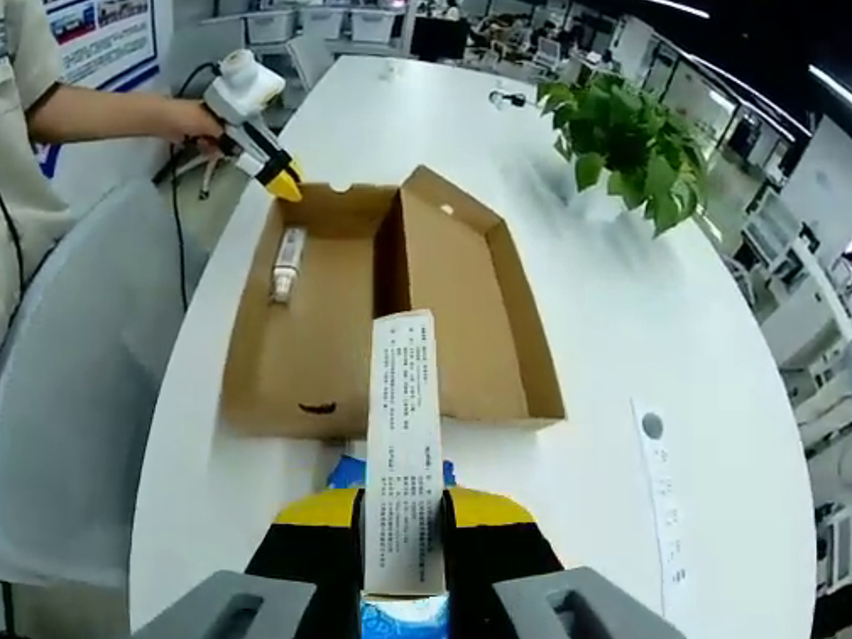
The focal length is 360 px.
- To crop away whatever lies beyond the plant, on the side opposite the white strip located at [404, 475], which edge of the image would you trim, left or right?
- right
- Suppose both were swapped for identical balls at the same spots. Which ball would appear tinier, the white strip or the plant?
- the plant
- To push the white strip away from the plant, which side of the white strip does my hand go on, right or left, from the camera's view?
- right
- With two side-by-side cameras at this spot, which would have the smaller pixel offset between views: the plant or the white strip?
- the plant
